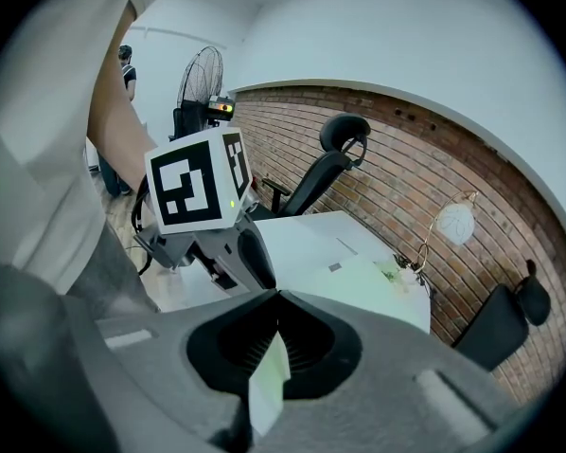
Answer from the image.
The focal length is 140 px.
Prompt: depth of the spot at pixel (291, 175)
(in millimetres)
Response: About 1104 millimeters.

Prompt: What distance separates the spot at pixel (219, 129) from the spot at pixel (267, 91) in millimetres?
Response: About 1740 millimeters.

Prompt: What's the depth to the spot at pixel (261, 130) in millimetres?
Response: About 1306 millimeters.

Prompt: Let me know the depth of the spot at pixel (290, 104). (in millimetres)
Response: About 985 millimeters.

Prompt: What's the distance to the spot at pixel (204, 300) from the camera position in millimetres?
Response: About 196 millimeters.

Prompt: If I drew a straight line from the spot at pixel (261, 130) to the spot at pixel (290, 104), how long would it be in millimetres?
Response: About 430 millimeters.

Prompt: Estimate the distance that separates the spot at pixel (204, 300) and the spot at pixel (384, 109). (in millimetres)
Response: About 1049 millimeters.

